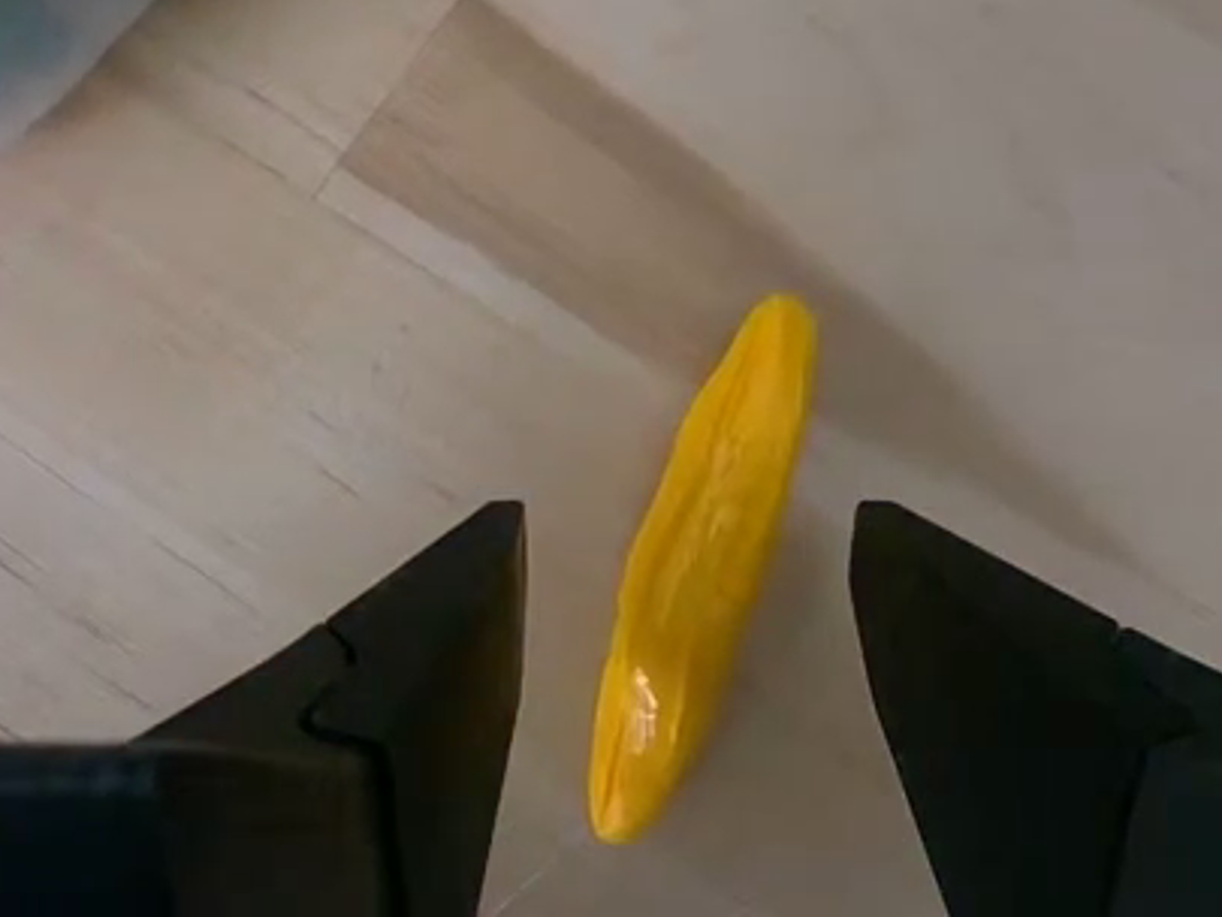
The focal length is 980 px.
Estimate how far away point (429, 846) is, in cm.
6.9
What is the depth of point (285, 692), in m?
0.063
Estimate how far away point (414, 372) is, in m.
0.130
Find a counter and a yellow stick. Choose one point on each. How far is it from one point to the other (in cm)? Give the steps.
Counter: pixel (1217, 167), depth ≈ 13.6 cm
Yellow stick: pixel (701, 565), depth ≈ 11.2 cm
Difference across the image ≈ 9.0 cm
Depth difference = 13.6 - 11.2 = 2.4 cm
Straight-line distance = √(difference across the image² + depth difference²) = √(9.0² + 2.4²) = 9.3 cm
